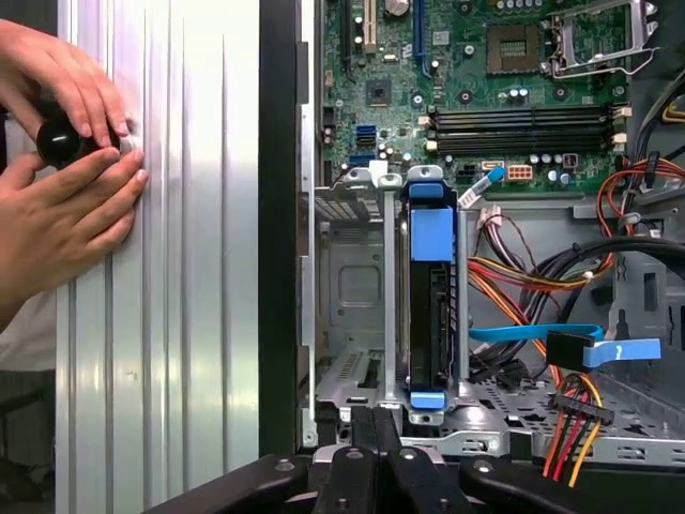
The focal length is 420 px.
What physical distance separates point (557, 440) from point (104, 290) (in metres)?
0.398

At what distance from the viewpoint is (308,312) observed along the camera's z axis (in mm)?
212

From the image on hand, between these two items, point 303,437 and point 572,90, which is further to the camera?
point 572,90

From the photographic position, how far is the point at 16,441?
1239mm

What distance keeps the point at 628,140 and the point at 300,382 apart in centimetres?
32.4

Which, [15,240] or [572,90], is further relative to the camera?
[15,240]

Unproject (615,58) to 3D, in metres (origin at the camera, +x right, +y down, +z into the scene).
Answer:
(0.213, -0.159, 0.326)

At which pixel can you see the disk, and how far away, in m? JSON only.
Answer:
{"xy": [431, 312], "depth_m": 0.218}

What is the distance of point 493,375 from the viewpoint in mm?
306

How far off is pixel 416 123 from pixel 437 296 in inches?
7.63

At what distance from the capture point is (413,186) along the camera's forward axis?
210mm

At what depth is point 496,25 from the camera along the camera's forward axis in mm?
348

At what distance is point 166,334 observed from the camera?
0.403 m

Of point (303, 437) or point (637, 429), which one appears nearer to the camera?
point (303, 437)

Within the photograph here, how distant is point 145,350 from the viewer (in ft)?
1.330

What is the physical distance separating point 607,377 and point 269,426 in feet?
0.838

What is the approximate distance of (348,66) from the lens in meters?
0.360

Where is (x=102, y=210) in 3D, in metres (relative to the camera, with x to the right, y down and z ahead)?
(-0.218, -0.047, 0.380)
